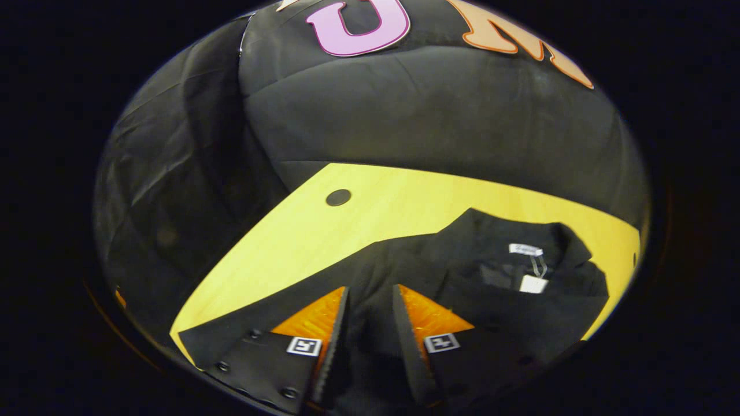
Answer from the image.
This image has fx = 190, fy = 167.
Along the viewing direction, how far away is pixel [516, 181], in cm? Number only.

35.2

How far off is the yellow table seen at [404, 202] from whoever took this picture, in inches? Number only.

11.9

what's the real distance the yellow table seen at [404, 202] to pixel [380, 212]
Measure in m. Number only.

0.045

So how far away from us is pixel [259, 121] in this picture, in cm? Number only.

50.2

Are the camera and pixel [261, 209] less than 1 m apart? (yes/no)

yes

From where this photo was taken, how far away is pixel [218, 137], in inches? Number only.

19.3

